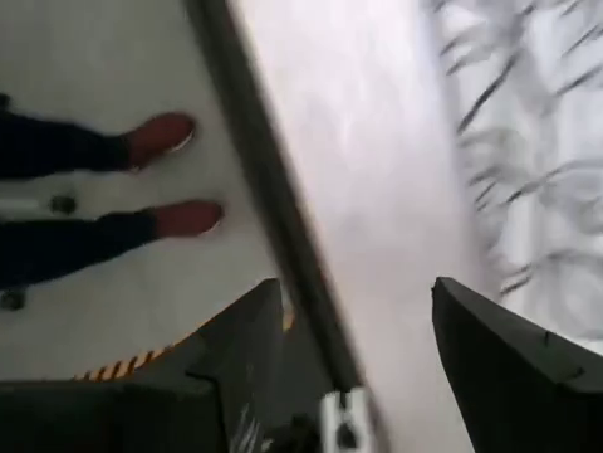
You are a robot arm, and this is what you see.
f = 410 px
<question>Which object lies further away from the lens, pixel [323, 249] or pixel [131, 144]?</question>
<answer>Probably pixel [131, 144].</answer>
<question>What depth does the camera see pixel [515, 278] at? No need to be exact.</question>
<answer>Looks like 142 mm.</answer>
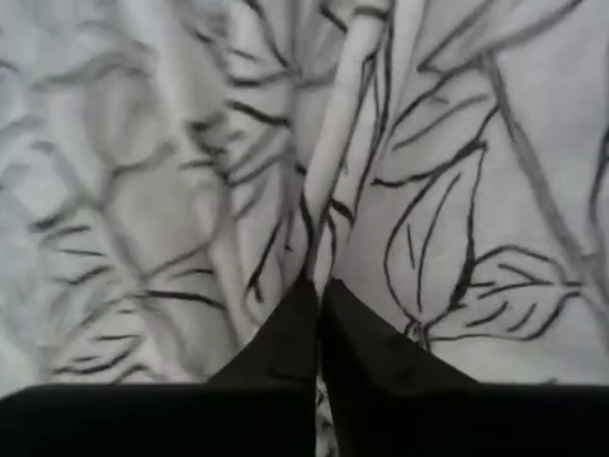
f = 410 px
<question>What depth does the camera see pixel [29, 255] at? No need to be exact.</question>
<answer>Looks like 112 mm.</answer>
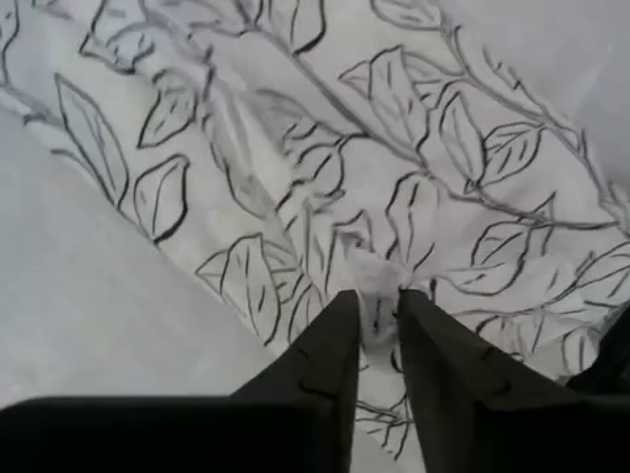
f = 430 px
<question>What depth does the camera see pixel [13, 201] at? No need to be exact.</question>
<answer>Looks like 224 mm.</answer>
